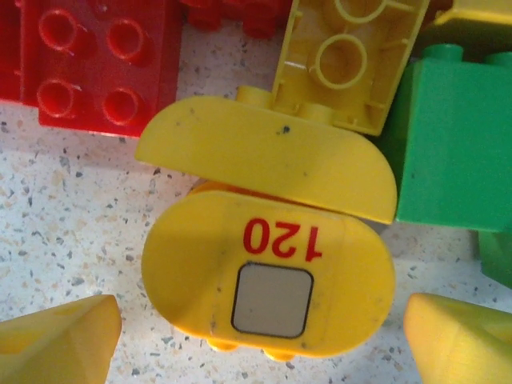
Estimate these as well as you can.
If the camera rolled a full turn around its lens axis, which side of the image would the flat red brick seen at (96, 56) be on, left or right? Format: JSON
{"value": "left"}
A person stands across from the camera looking straight at it. To that person, is the flat red brick seen at (96, 56) on the left or right side of the upturned yellow brick seen at (352, 56)? Format: JSON
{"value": "right"}
If you cropped inward from the right edge of this photo, which would be cut off first, the green block seen at (456, 144) or the upturned yellow brick seen at (352, 56)? Format: JSON
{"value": "the green block"}
